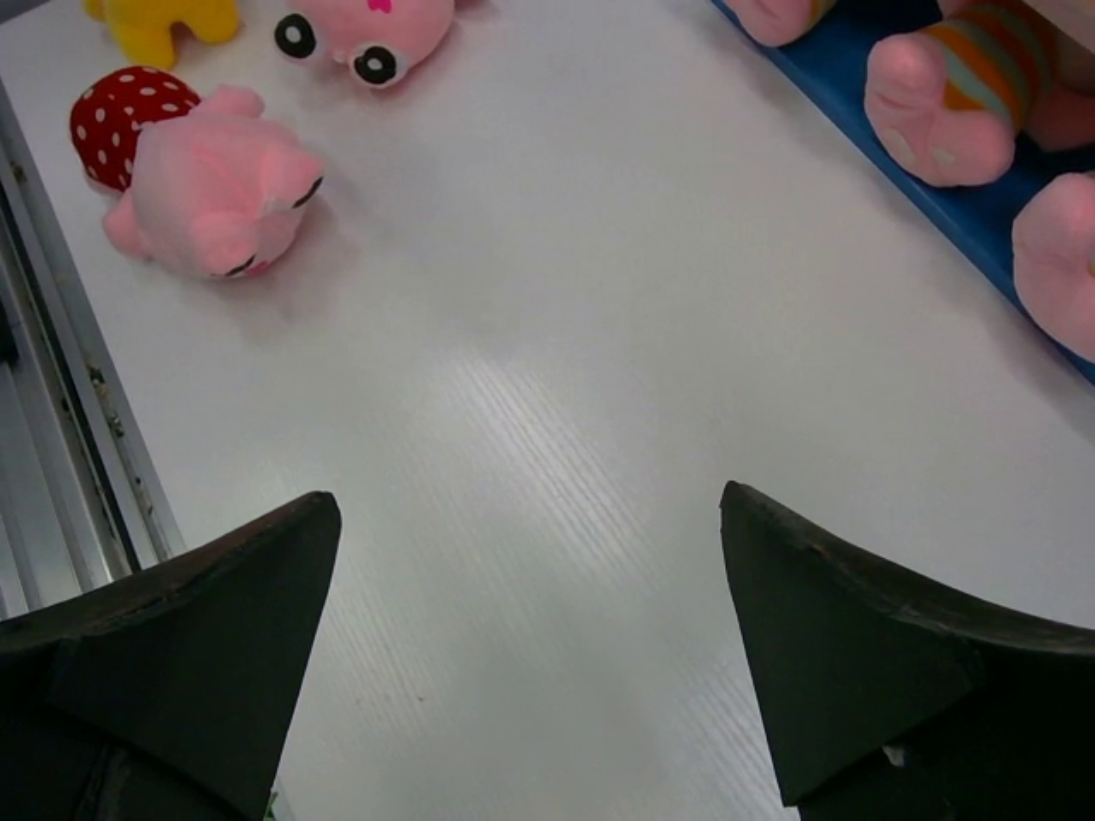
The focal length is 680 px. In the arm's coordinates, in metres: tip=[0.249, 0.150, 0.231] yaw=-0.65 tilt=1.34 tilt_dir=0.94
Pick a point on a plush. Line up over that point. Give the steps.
Plush: at (378, 38)
Going straight down, the gripper lands at: (577, 640)
Error right in the image ≈ -0.125 m
Error up in the image ≈ 0.385 m
Image right, in the arm's axes = (cos(yaw), sin(yaw)) = (cos(-0.65), sin(-0.65)) = (0.796, -0.605)
Image up, in the arm's axes = (-sin(yaw), cos(yaw)) = (0.605, 0.796)
Move = error right × image right + error up × image up = -0.125 × (0.796, -0.605) + 0.385 × (0.605, 0.796) = (0.133, 0.382) m
Target = tip + move = (0.249, 0.150) + (0.133, 0.382) = (0.382, 0.532) m
Distance to move = √(0.133² + 0.382²) = 0.404 m
Already lined up (within 0.02 m)? 0.404 ≥ 0.02, so no
